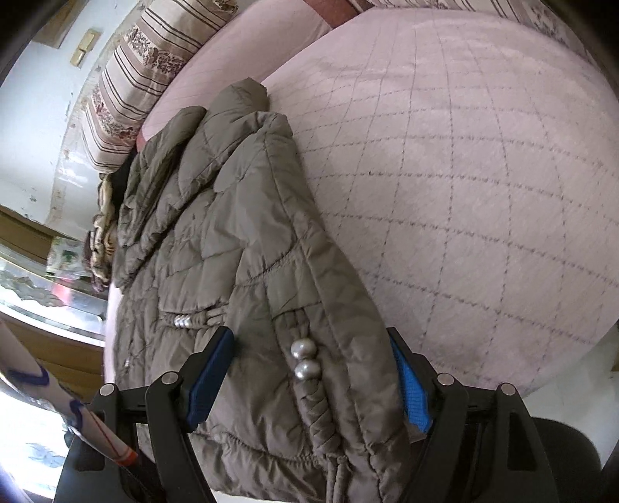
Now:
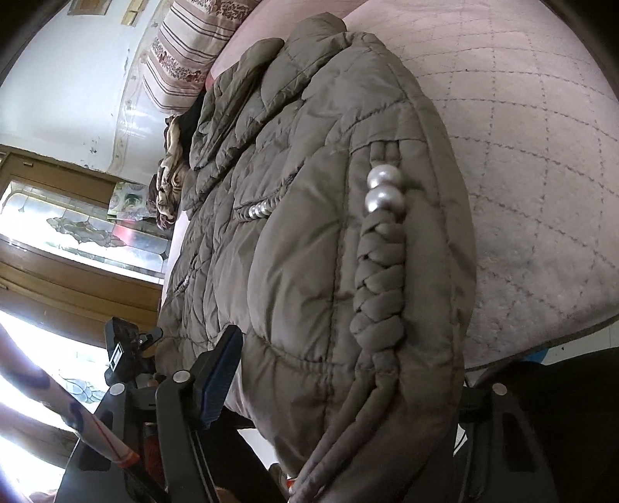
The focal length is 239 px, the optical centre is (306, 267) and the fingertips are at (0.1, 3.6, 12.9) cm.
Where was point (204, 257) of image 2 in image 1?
[139, 348]
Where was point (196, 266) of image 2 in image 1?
[134, 354]
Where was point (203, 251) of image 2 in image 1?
[137, 340]
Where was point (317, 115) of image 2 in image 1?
[223, 231]
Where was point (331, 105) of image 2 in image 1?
[235, 223]
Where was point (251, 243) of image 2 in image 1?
[179, 356]
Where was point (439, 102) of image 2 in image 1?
[336, 218]
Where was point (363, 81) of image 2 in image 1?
[256, 217]
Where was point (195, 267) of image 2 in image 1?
[133, 354]
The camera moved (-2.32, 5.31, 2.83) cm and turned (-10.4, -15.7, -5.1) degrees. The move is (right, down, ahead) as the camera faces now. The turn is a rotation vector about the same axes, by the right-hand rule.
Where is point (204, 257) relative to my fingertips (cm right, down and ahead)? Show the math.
Same point in image 1: (139, 348)
Lens distortion: too large to triangulate
Depth by eye ≈ 28.5 cm
Right of the camera ≈ -12.9 cm
Down from the camera ≈ -1.2 cm
From the fingertips = (right, down, depth) - fingertips = (-12.9, -1.2, 28.5) - (0.1, 3.6, 12.9) = (-13.0, -4.8, 15.6) cm
Is that point where the fingertips would close? no
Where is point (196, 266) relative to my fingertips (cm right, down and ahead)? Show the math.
Same point in image 1: (134, 354)
Lens distortion: too large to triangulate
Depth by eye ≈ 30.4 cm
Right of the camera ≈ -15.1 cm
Down from the camera ≈ -0.1 cm
From the fingertips = (right, down, depth) - fingertips = (-15.1, -0.1, 30.4) - (0.1, 3.6, 12.9) = (-15.2, -3.7, 17.5) cm
Is that point where the fingertips would close? no
